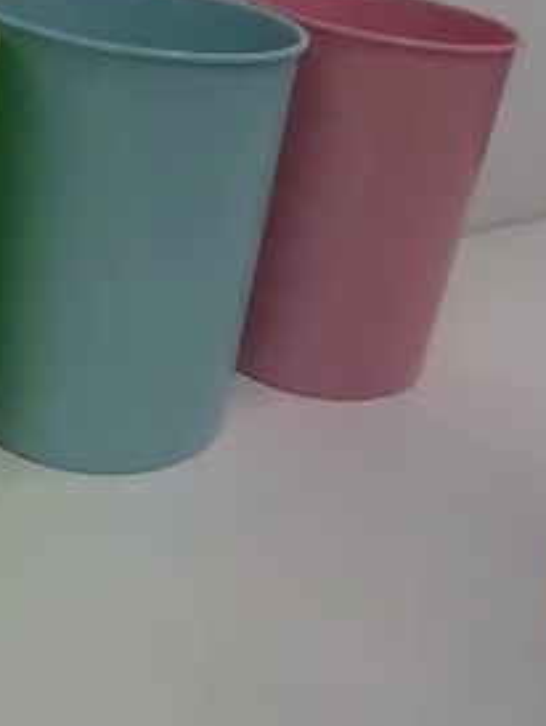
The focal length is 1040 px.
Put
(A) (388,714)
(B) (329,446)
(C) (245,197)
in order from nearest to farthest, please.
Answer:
(A) (388,714)
(C) (245,197)
(B) (329,446)

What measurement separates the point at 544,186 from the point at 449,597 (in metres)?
0.589

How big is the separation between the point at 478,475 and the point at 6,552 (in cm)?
27.1

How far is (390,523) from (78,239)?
218 mm

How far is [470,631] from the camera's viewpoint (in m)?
0.487

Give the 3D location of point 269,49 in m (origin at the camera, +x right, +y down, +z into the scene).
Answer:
(-0.002, -0.166, 0.540)

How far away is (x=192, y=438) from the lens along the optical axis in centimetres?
56.2

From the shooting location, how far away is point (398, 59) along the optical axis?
0.556 meters

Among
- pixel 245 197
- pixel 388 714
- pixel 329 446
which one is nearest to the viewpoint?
pixel 388 714

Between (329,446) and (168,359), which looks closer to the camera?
(168,359)

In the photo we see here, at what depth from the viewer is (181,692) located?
0.423 meters

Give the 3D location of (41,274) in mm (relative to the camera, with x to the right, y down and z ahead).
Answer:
(-111, -43, 489)

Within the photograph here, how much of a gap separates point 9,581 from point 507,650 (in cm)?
22.2

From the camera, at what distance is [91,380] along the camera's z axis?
51.3 centimetres

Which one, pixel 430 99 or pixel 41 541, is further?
pixel 430 99

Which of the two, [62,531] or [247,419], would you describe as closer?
[62,531]

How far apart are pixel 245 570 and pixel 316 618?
0.042 m

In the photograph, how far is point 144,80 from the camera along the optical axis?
440 mm

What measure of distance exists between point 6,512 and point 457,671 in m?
0.218

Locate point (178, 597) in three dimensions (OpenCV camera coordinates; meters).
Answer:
(-0.043, 0.104, 0.471)

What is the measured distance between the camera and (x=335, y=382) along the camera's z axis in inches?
25.59

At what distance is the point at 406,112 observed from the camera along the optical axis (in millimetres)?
570

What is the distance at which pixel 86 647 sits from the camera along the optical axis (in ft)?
1.424
